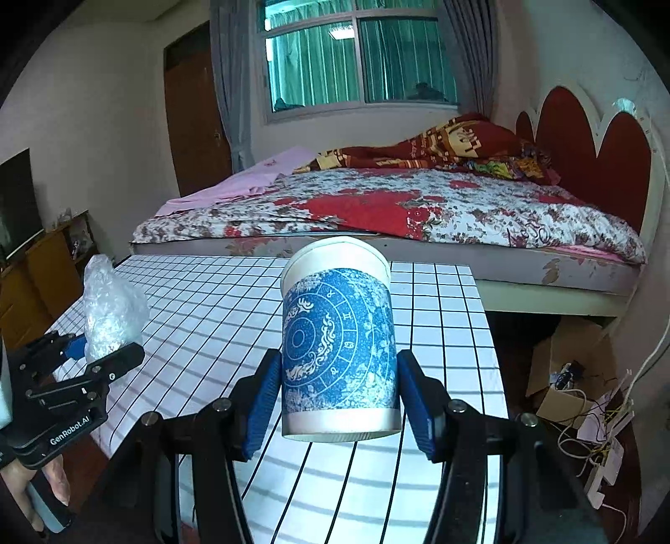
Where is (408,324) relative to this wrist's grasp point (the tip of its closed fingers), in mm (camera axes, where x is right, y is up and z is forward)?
(104, -17, 240)

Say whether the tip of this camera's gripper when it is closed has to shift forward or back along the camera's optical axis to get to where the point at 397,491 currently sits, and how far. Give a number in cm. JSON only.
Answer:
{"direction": "forward", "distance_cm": 4.6}

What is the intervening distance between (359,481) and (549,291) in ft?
2.22

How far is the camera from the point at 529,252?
486 millimetres

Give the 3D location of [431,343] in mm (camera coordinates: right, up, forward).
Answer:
(129, -76, 331)

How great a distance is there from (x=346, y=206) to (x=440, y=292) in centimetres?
32.9

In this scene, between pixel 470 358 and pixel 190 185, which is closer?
pixel 470 358

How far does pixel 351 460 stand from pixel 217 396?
0.19 metres

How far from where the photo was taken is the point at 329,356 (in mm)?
93

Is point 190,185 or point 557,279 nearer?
point 557,279

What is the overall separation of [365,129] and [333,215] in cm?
149.9

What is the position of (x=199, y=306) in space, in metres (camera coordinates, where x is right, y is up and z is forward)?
(-0.279, -0.036, 0.469)

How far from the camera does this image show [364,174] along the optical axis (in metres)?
1.02

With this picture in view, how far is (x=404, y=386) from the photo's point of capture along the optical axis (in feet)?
0.32

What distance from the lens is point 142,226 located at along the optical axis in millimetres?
810

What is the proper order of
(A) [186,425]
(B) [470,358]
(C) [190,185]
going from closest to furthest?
(A) [186,425]
(B) [470,358]
(C) [190,185]

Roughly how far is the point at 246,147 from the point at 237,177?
0.81m

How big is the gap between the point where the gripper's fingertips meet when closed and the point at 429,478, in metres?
0.17

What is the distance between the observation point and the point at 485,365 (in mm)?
281

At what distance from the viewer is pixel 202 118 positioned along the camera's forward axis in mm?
1775

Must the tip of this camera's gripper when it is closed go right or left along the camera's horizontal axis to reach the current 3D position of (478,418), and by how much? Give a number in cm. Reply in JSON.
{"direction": "right", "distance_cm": 4.4}

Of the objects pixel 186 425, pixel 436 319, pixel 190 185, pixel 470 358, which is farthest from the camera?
pixel 190 185

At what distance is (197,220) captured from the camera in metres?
0.72

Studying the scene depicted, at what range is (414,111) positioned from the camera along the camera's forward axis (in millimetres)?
1525

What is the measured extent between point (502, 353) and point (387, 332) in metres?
0.91

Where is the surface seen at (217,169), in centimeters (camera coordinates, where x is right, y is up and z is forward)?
(-112.5, 111.4, 205.0)
